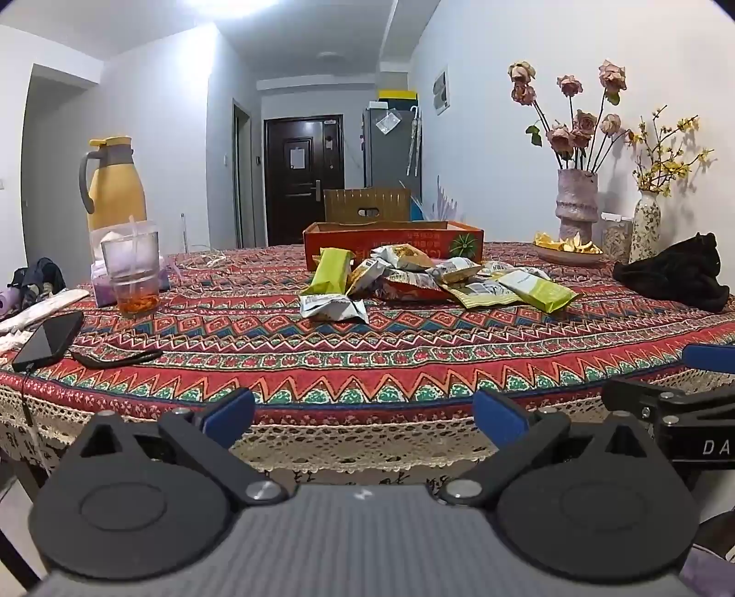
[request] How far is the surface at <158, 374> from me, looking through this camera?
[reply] 0.25 metres
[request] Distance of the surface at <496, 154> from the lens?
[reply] 1.56 metres
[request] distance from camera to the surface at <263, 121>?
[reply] 4.39 metres
